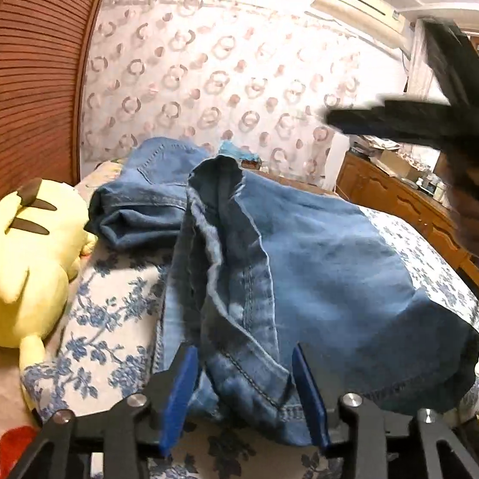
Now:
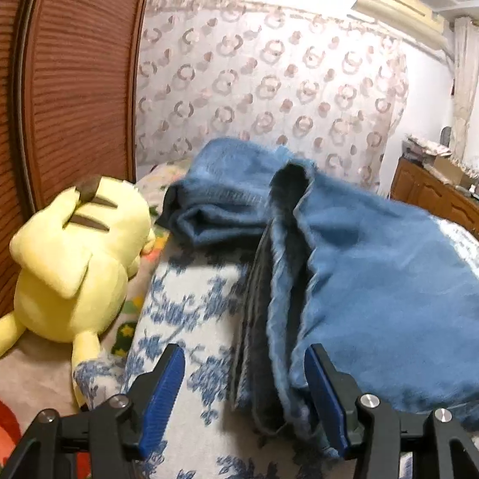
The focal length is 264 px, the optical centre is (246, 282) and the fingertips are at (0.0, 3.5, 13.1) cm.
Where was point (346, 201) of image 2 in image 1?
[262, 195]
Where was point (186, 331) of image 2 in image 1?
[108, 332]
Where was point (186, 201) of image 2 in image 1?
[109, 205]
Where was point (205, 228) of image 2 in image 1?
[127, 232]
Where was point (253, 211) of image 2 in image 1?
[173, 212]
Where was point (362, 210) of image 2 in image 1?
[278, 203]
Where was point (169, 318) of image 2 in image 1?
[93, 321]
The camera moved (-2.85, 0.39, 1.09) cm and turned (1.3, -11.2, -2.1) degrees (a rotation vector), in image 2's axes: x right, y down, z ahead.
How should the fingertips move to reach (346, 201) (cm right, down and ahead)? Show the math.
In image 1: (262, 195)
Lens distortion: too large to triangulate
Depth ≈ 24.6 cm
Right of the camera ≈ 10.2 cm
Down from the camera ≈ -8.2 cm
Offset = (right, down, depth) - fingertips = (10.2, -8.2, 24.6) - (0.0, 3.5, 13.1) = (10.2, -11.7, 11.5) cm
Is that point where the fingertips would close? no
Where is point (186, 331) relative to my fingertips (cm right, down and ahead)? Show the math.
In image 1: (108, 332)
Lens distortion: too large to triangulate
Depth ≈ 19.6 cm
Right of the camera ≈ -4.6 cm
Down from the camera ≈ 3.8 cm
Offset = (right, down, depth) - fingertips = (-4.6, 3.8, 19.6) - (0.0, 3.5, 13.1) = (-4.6, 0.3, 6.5) cm
Is that point where the fingertips would close? no
